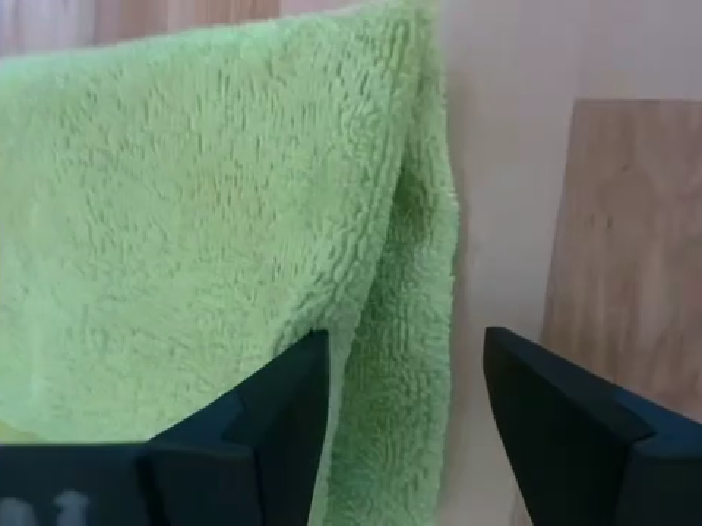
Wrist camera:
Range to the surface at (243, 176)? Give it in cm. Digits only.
14
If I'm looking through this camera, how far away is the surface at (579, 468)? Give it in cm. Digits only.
7
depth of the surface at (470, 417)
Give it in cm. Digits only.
13
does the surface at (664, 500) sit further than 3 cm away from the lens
yes
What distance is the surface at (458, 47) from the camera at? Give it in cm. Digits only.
13
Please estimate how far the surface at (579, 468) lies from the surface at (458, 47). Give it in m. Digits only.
0.11
